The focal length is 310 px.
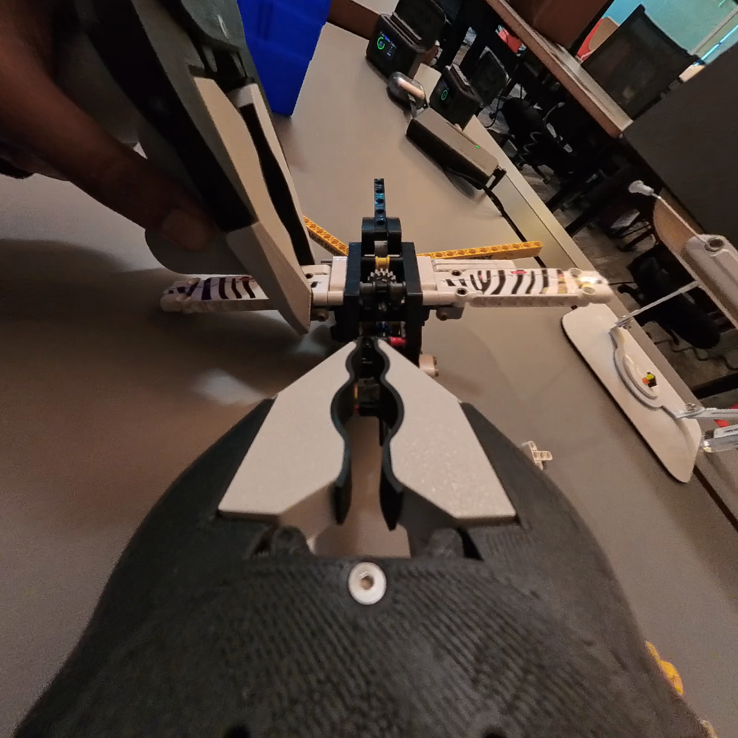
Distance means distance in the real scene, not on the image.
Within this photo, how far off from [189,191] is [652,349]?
625mm

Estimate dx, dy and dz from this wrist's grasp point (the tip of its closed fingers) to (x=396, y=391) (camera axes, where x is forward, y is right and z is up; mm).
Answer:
(-53, 9, -22)

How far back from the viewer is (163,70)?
80 millimetres

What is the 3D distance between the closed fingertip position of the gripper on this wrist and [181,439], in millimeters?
104

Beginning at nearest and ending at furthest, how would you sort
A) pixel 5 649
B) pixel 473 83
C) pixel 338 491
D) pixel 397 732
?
pixel 397 732, pixel 338 491, pixel 5 649, pixel 473 83

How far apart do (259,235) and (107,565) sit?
14.1 cm

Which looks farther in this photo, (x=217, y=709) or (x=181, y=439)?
(x=181, y=439)

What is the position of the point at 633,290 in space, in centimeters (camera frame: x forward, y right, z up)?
(176.8, 150.9, 45.1)

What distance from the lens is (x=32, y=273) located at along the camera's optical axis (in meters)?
0.153

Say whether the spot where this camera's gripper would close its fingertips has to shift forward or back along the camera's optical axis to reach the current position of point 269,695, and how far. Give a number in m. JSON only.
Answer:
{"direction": "back", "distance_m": 0.113}

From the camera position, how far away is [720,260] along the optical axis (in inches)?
10.04

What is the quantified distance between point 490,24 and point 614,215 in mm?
2377

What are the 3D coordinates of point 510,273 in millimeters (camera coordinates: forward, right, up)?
(164, 75, 51)

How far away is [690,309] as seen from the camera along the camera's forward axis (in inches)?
61.10

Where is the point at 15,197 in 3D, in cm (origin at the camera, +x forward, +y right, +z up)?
(16.5, -18.8, 9.1)

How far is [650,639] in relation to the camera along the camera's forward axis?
0.745ft

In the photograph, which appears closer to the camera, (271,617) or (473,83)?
(271,617)

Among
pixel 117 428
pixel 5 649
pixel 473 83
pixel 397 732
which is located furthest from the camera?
pixel 473 83

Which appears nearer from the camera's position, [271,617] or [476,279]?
[271,617]

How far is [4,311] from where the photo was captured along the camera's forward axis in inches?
5.58

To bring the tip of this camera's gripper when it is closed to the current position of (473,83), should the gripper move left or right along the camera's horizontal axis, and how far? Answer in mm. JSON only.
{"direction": "right", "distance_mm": 171}

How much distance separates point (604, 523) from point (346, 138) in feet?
1.498

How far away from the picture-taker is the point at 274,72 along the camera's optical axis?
0.276 m

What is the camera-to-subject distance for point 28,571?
11.2 centimetres

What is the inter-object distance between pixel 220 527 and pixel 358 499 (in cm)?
12.5

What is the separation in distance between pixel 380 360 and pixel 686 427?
50.6 centimetres

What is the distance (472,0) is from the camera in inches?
62.37
